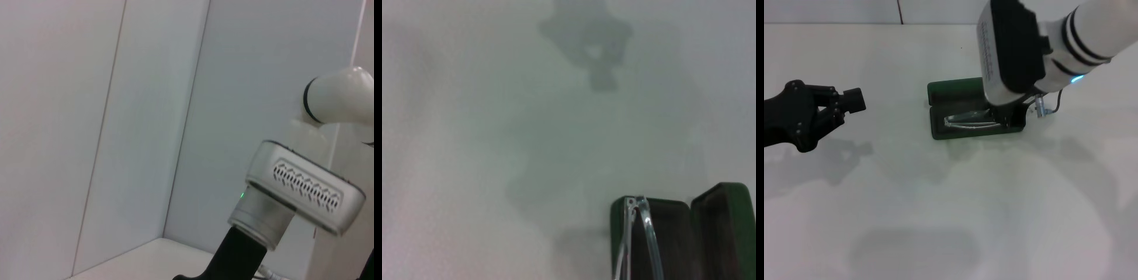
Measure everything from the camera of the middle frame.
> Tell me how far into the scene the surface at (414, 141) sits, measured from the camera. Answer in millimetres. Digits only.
261
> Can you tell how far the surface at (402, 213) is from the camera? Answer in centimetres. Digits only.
24.0
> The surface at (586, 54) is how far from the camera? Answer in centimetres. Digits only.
35.6
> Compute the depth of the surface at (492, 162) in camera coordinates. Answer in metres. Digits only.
0.273
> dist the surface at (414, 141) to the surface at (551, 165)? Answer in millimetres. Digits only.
103
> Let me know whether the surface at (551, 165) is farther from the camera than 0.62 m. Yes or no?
no
